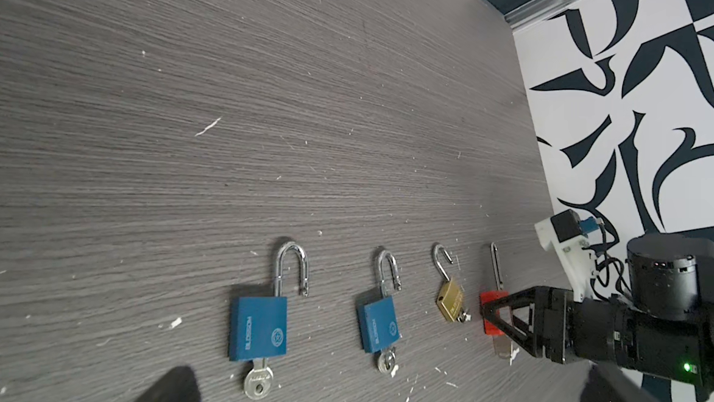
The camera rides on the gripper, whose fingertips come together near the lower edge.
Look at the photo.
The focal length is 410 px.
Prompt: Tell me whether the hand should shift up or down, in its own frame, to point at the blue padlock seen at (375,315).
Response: Shift down.

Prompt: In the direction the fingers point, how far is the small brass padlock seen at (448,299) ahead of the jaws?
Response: Still 0.262 m.

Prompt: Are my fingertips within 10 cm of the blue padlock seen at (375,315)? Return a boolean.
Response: False

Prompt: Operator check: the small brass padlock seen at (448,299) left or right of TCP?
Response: Right, no doubt.

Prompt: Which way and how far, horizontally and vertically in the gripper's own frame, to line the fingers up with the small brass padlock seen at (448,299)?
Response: Move 0.069 m right and 0.231 m down.

